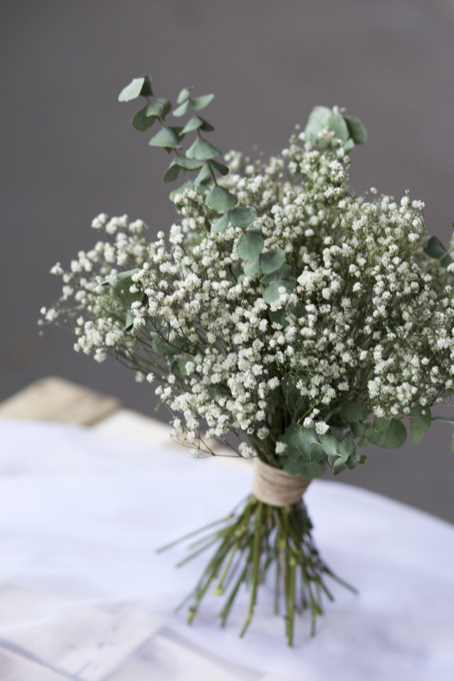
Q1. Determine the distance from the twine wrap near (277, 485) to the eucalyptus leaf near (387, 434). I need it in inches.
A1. Close to 5.2 inches.

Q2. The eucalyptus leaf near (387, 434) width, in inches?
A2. That'd be about 1.1 inches.

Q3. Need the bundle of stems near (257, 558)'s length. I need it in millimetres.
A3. Looks like 161 millimetres.

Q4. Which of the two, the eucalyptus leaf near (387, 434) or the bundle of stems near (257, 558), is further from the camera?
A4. Looks like the bundle of stems.

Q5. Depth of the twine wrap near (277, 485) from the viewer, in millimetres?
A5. I'd say 824 millimetres.

